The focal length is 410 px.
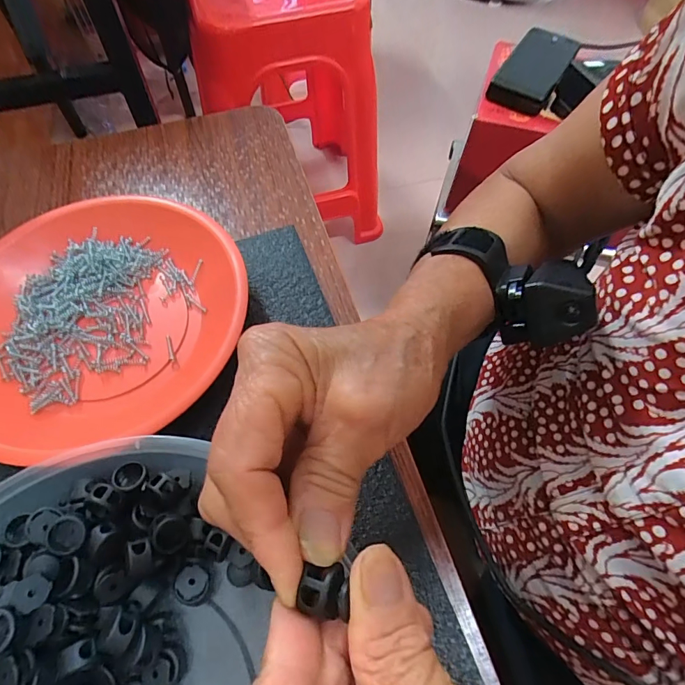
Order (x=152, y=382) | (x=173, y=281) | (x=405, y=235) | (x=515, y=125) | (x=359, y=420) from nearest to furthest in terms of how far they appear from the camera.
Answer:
(x=359, y=420) → (x=152, y=382) → (x=173, y=281) → (x=515, y=125) → (x=405, y=235)

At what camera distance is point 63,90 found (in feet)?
1.599

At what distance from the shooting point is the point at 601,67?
1.720 feet

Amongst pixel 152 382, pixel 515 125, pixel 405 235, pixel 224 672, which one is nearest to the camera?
pixel 224 672

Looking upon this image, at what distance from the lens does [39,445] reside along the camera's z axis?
206mm

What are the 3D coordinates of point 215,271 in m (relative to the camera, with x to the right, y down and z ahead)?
(-0.089, -0.049, 0.278)

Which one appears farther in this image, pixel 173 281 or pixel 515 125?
pixel 515 125

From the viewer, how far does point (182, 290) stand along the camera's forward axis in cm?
28.2

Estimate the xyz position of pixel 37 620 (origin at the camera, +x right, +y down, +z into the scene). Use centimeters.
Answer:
(-12.7, 11.5, 15.4)

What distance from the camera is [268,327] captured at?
142 mm

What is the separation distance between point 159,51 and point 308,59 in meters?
0.660

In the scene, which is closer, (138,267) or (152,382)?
(152,382)

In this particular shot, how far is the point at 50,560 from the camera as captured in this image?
166mm

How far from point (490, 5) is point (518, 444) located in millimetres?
1755

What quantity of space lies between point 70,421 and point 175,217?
0.513 ft

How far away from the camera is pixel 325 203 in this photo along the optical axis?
2.931 ft

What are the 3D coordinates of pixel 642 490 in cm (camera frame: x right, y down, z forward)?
(14.6, 7.3, 20.8)

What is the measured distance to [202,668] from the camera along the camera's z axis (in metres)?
0.178

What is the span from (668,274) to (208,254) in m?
0.262

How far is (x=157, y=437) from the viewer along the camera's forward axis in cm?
19.7

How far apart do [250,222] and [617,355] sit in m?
0.273

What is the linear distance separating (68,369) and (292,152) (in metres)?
0.270

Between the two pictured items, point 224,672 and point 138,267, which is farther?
point 138,267
